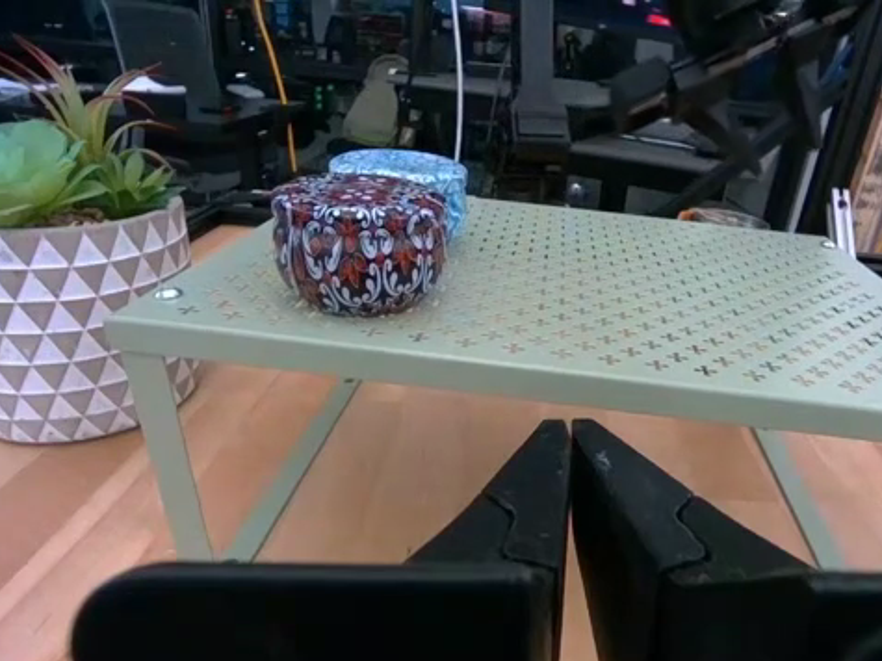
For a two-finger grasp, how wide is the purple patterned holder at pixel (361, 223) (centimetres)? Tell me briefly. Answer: 5.5cm, roughly.
